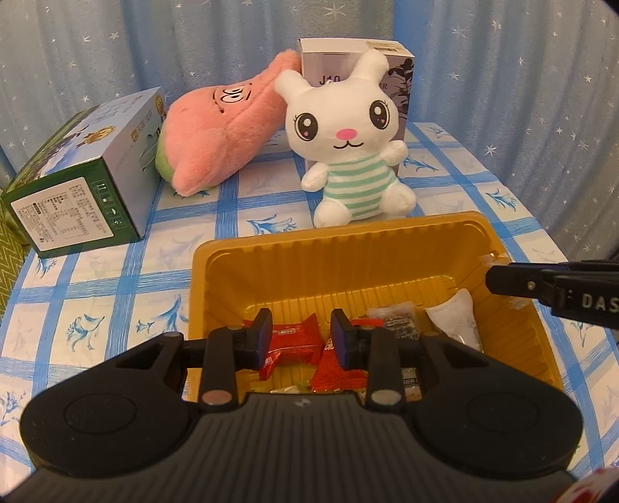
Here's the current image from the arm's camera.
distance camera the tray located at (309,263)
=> I'd say 25 centimeters.
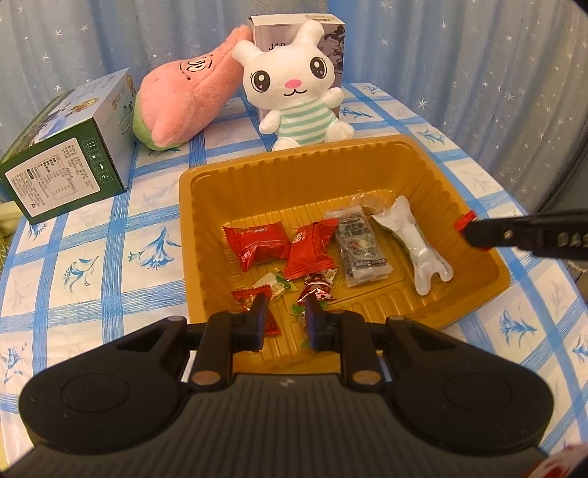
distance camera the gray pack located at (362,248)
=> I'd say 26 centimeters.
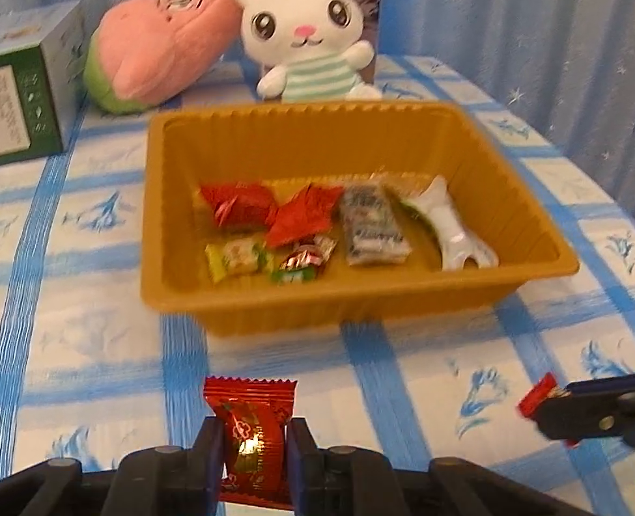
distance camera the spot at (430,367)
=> I'd say 30 centimeters.
